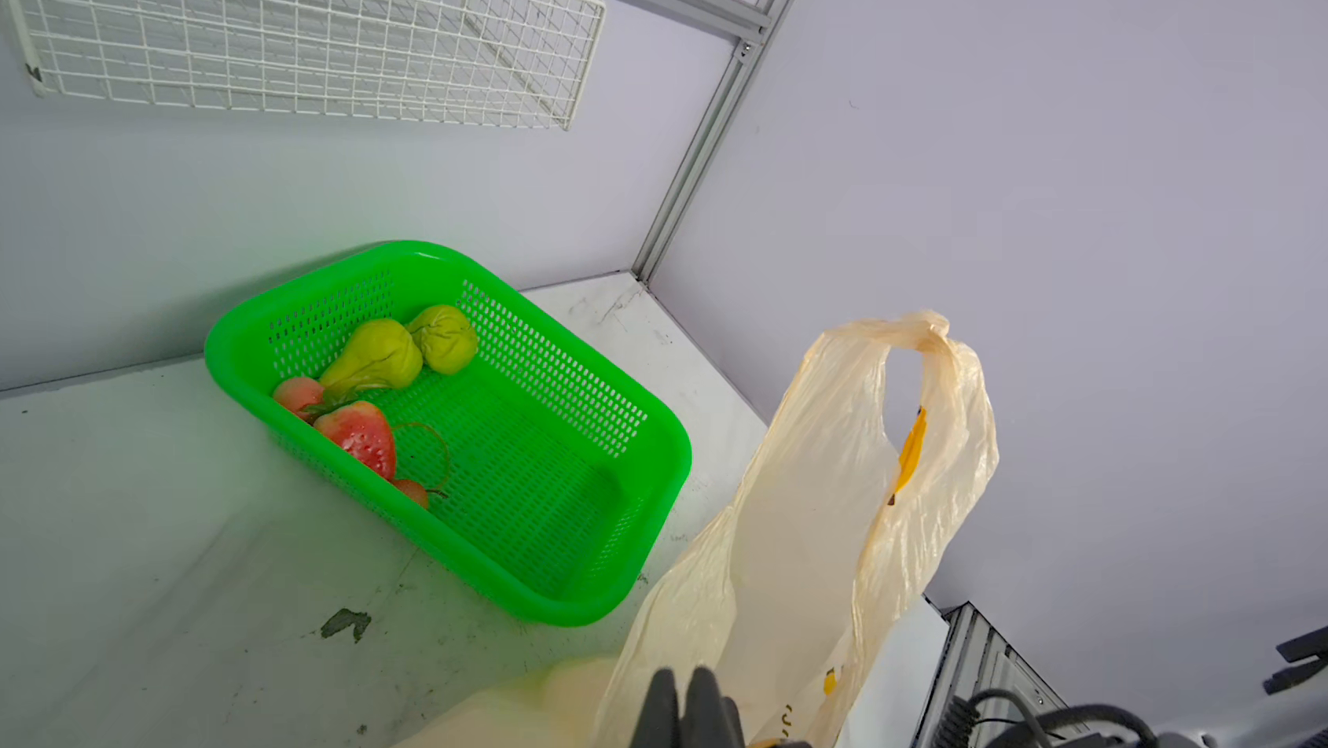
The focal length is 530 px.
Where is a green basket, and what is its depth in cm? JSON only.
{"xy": [566, 447], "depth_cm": 60.8}
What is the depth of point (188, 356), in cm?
48.0
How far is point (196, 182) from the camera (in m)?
0.40
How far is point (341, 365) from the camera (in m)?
0.49
